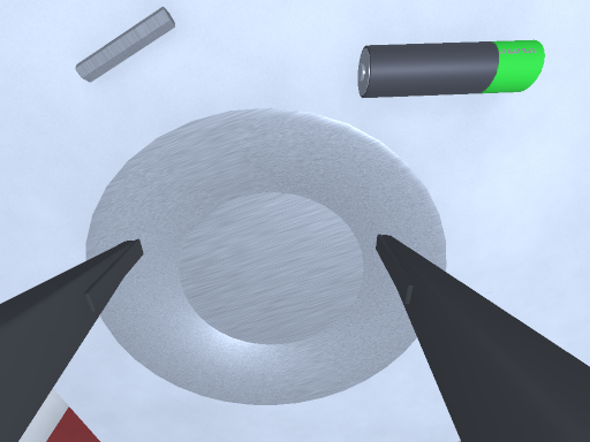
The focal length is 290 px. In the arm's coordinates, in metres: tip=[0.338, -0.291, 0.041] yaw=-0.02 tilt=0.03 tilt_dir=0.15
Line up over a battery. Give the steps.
Battery: at (448, 68)
Spot straight below the gripper: (265, 194)
Offset right in the picture ≈ 0.070 m
Offset up in the picture ≈ 0.051 m
Picture right, in the arm's axes = (cos(yaw), sin(yaw)) = (cos(-0.02), sin(-0.02)) = (1.000, -0.020)
Picture up, in the arm's axes = (-sin(yaw), cos(yaw)) = (0.020, 1.000)
Move = offset right × picture right + offset up × picture up = 0.070 × (1.000, -0.020) + 0.051 × (0.020, 1.000) = (0.071, 0.050) m
Target = tip + move = (0.338, -0.291) + (0.071, 0.050) = (0.409, -0.241) m
Length of the move = √(0.071² + 0.050²) = 0.087 m
Lined up to begin with (within 0.02 m)? 0.087 ≥ 0.02, so no
